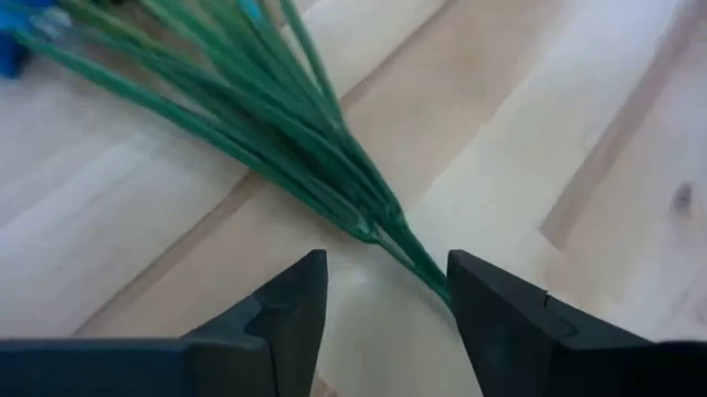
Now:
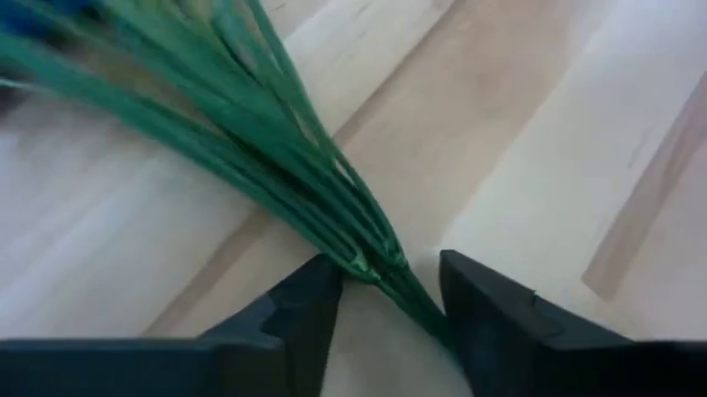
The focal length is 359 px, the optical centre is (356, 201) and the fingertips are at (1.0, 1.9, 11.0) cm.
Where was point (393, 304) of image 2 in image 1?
[395, 261]
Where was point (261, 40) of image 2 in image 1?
[278, 12]
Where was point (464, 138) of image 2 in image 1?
[450, 110]
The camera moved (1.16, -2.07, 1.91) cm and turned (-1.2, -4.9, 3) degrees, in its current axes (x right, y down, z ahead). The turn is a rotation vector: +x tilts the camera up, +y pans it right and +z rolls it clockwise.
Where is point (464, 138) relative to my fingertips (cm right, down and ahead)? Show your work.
In image 1: (450, 110)
Lens distortion: small
Without the rotation = (450, 110) rotated by (1.2, 4.9, -3) degrees = (479, 94)
Disparity in y = 94 - 138 = -44 px
Pixels from centre = 94 - 201 = -107 px
Depth = (focal length * move down - pixels from centre * move ahead) / disparity = (359 * (-2.07) - (-107) * 1.91) / (-44) = (-743.13 - (-204.37)) / (-44) = -538.76 / (-44) = 12.2 cm
Right of the camera = (x - centre x) * depth / focal length = (464 - 356) * 12.2 / 359 = 3.7 cm
Down from the camera = (y - centre y) * depth / focal length = (138 - 201) * 12.2 / 359 = -2.1 cm
Offset = (right, down, depth) - fingertips = (3.7, -2.1, 12.2) - (1.0, 1.9, 11.0) = (2.7, -4.0, 1.2) cm
Between the fingers? no
